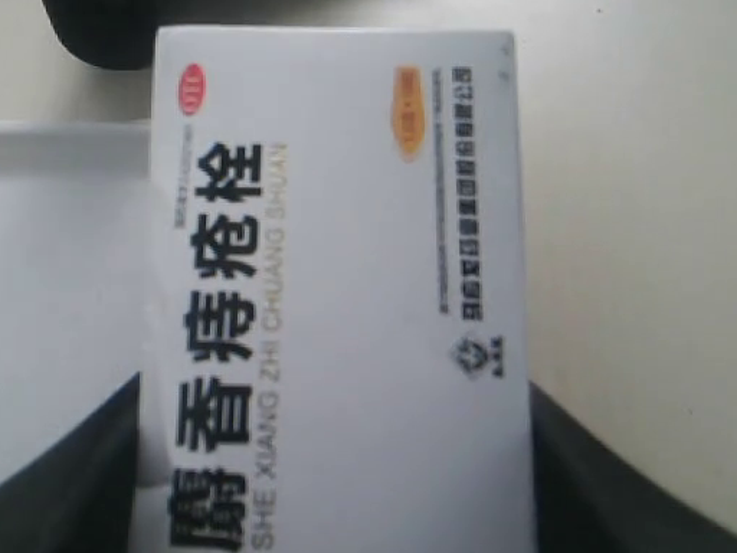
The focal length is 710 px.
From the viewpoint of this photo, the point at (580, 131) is 0.260 metres away.
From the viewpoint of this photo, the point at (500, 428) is 0.093 metres away.
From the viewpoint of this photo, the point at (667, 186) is 0.248 metres away.
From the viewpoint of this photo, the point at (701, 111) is 0.261 metres away.
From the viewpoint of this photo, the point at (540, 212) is 0.246 metres away.
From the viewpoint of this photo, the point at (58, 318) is 0.236 metres away.
